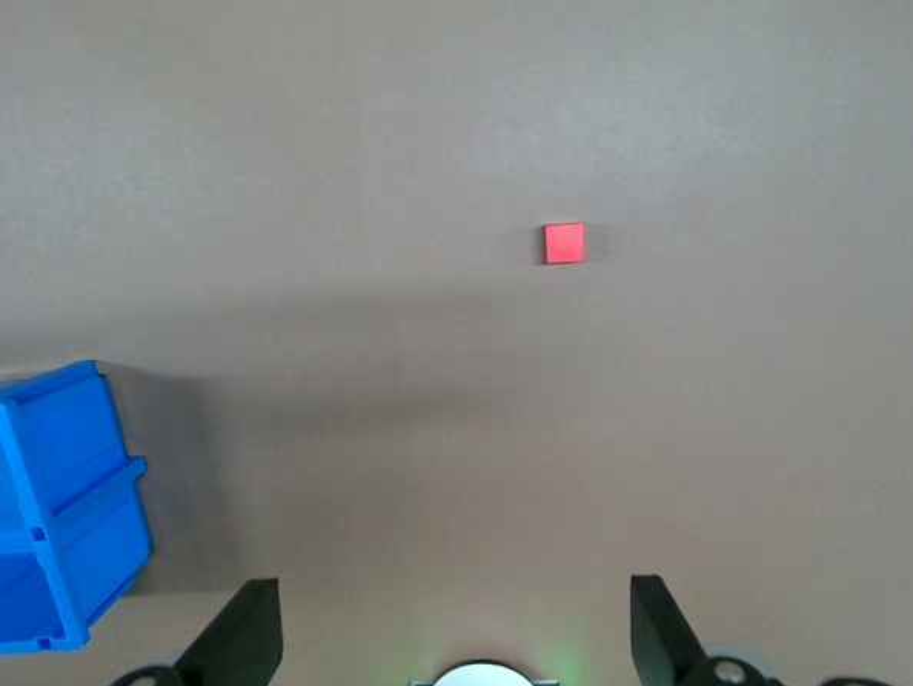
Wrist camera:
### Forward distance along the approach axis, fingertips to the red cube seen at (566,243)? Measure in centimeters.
41.1

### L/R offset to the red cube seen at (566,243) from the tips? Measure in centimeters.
8.1 right

